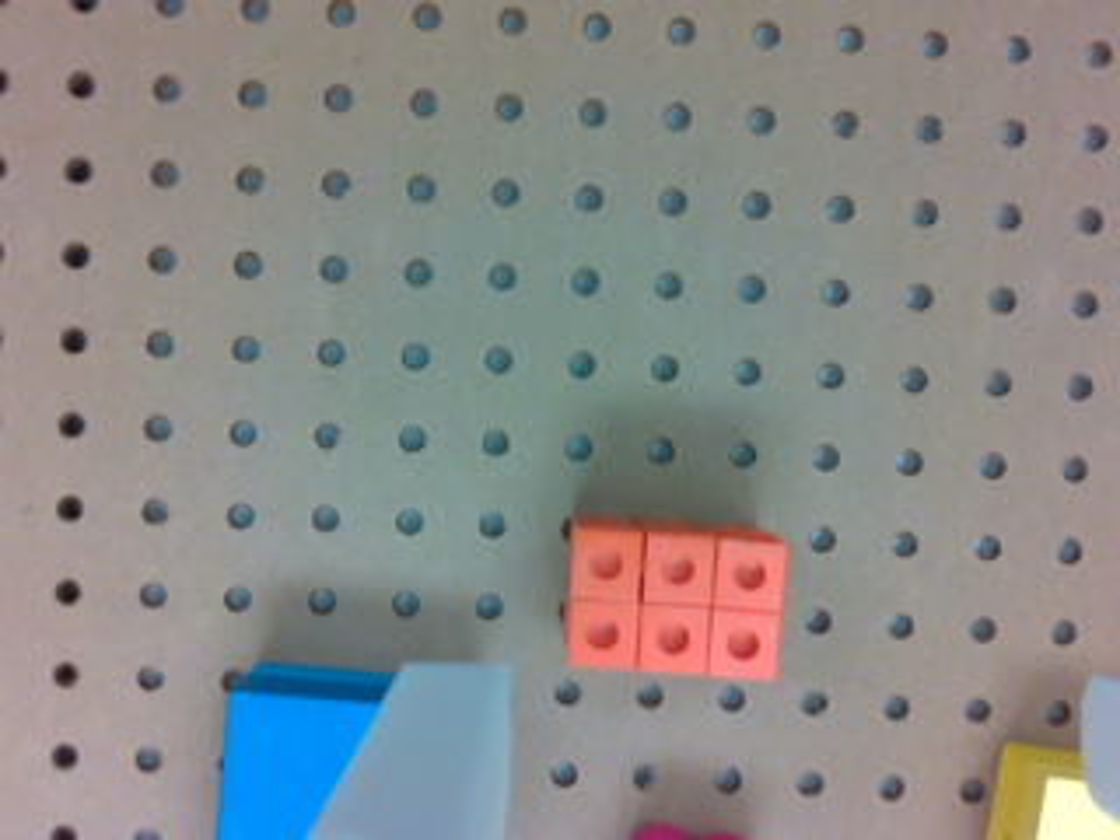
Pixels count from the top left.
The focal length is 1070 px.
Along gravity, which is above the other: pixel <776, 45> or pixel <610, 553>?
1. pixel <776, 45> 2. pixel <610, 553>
2. pixel <610, 553>
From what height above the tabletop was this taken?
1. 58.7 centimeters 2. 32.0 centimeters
2. 32.0 centimeters
